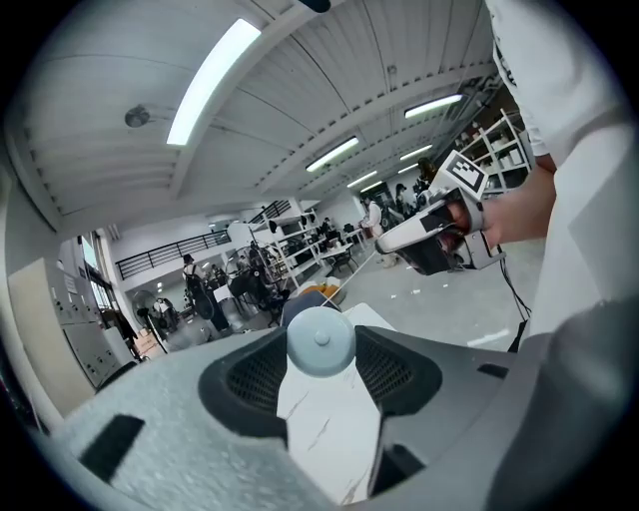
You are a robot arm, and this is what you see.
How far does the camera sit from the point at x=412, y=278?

~85.4 inches

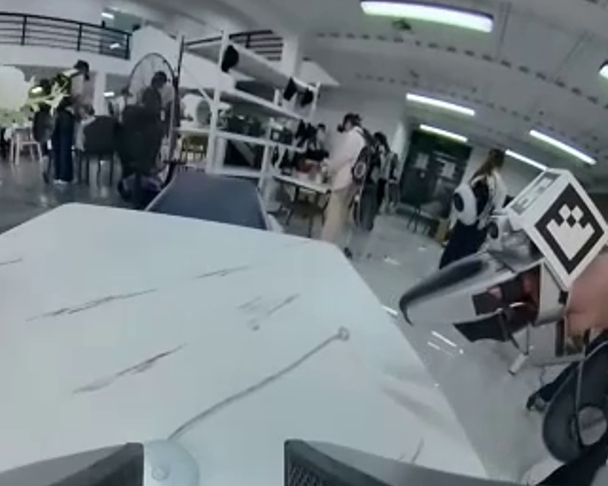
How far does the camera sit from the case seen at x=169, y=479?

~5.0 inches

